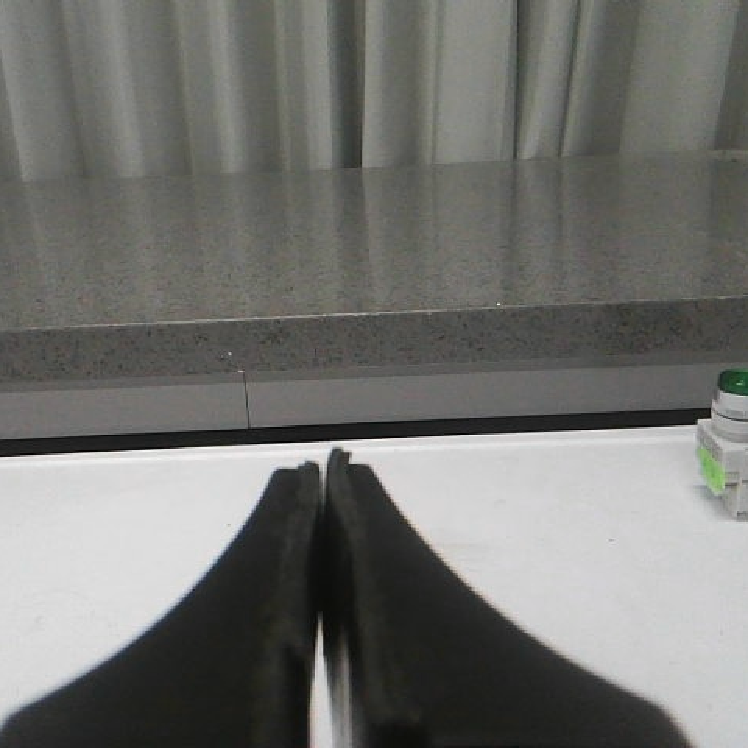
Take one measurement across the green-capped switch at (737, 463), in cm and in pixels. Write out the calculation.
Real size ≈ 8.4 cm
Edge pixels: (737, 368), (737, 518)
Size in pixels = 518 - 368 = 150 px
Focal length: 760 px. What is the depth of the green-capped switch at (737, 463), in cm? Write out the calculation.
Distance from the camera = focal length × real size / size in pixels = 760 × 8.4 / 150 = 42.6 cm
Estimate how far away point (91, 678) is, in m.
0.064
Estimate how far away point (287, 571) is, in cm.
8.7
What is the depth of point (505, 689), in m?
0.062
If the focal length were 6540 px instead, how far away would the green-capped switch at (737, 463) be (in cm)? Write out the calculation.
Distance from the camera = focal length × real size / size in pixels = 6540 × 8.4 / 150 = 366.2 cm
